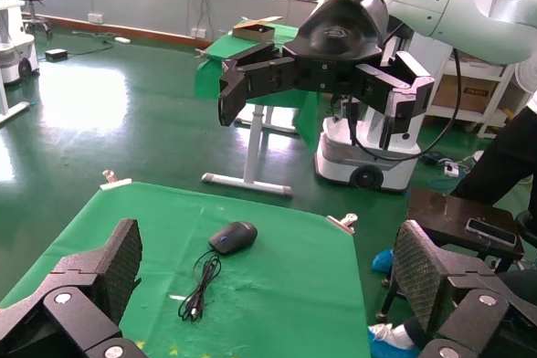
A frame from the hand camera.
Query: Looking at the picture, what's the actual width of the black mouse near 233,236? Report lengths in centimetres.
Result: Approximately 6 cm.
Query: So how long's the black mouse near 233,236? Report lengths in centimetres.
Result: Approximately 10 cm.
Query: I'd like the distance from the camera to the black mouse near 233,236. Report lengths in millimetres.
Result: Approximately 764 mm.
